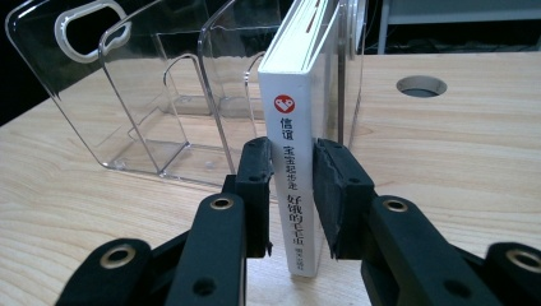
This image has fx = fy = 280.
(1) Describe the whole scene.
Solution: A black two-jaw gripper is positioned around an upright white item with Chinese characters on its narrow side. Behind it, a clear plastic rack with dividers sits on a light wood-grain surface. The background is mostly dark.
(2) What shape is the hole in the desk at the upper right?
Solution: Round
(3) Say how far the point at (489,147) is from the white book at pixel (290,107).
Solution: 21.8 cm
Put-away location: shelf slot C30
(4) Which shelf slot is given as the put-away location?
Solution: Slot C30
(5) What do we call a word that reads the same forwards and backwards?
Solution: It is called a palindrome.
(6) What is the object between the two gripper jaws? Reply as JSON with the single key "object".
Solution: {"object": "book"}
